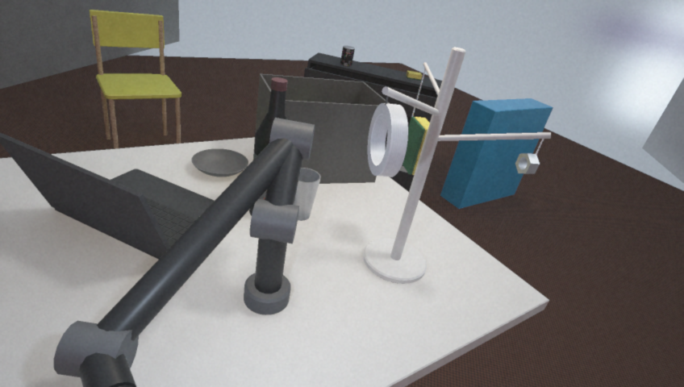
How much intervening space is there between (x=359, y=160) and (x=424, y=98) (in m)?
1.392

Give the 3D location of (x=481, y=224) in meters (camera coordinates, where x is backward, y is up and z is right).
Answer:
(-2.795, -0.211, 0.952)

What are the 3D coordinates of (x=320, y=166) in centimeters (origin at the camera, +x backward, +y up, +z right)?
(-105.0, 6.9, -5.5)

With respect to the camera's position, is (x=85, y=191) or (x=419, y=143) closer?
(x=85, y=191)

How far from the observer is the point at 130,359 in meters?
0.484

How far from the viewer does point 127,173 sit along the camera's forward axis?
0.938 metres

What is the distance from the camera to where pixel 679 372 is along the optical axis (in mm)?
1935

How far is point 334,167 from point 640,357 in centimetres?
191.7

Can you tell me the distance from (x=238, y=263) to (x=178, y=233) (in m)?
0.134

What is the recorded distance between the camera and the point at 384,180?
1161 mm

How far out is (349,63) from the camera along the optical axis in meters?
2.509

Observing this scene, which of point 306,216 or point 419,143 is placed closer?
point 419,143

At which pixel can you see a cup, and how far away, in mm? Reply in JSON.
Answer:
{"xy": [306, 192], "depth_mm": 873}

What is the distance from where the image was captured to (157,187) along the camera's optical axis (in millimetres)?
911

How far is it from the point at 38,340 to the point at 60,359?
0.171 meters

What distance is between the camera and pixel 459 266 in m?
0.875

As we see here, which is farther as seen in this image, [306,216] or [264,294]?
[306,216]

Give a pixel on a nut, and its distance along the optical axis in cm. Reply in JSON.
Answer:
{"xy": [527, 164], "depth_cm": 68.6}

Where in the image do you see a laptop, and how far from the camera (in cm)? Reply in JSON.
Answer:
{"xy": [112, 199], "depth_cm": 63.1}

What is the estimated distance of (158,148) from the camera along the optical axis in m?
1.089
